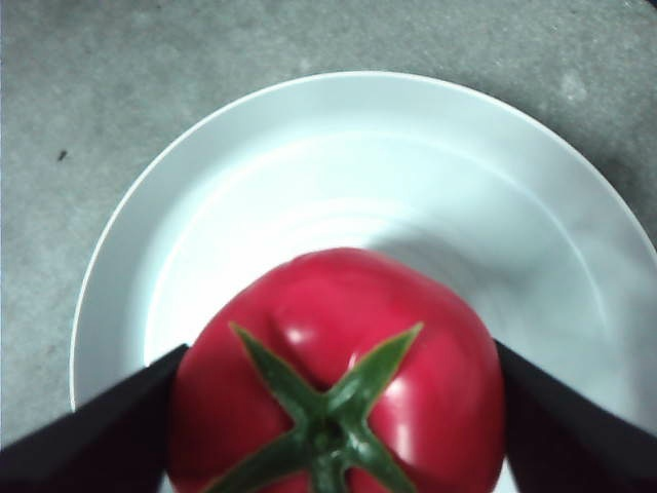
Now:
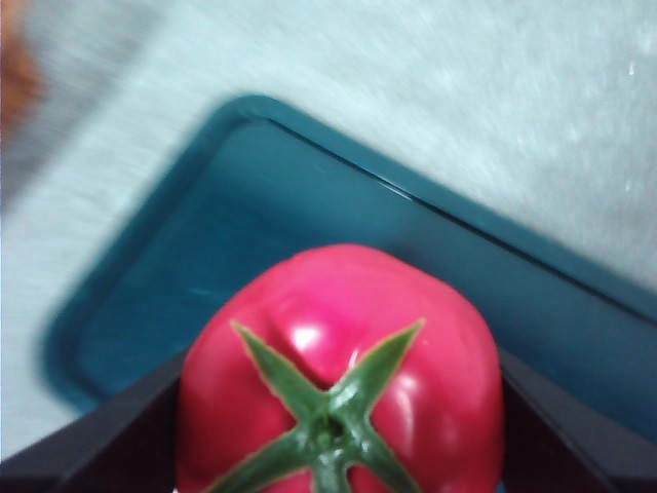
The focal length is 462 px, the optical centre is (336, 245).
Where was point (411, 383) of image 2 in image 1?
moved
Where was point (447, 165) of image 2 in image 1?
out of view
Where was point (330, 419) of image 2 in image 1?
moved
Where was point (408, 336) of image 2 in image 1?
moved
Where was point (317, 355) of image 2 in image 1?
moved
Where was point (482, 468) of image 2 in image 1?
on the gripper
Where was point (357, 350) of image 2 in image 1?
moved
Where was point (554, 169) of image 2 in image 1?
out of view
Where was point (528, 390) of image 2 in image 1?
on the gripper
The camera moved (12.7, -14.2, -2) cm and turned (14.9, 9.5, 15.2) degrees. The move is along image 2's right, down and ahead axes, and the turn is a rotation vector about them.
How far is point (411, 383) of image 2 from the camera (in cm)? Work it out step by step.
In image 1: it moved, so can't triangulate
Estimated depth: about 7.3 cm
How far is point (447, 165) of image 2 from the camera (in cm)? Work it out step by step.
In image 1: out of view, so can't triangulate
Estimated depth: about 21.3 cm
